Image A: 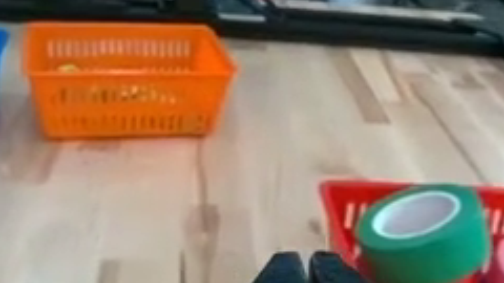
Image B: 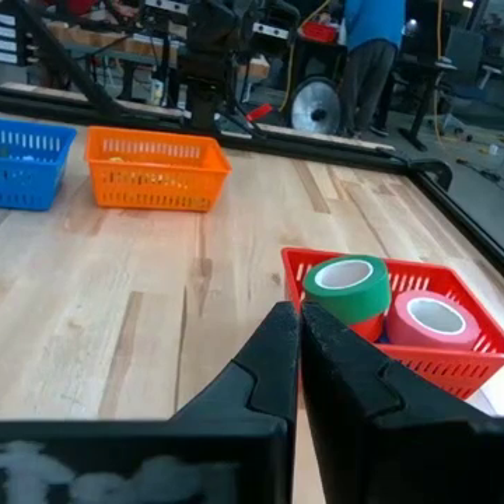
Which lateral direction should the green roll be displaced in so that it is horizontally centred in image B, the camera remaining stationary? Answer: left
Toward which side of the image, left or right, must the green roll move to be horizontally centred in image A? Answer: left
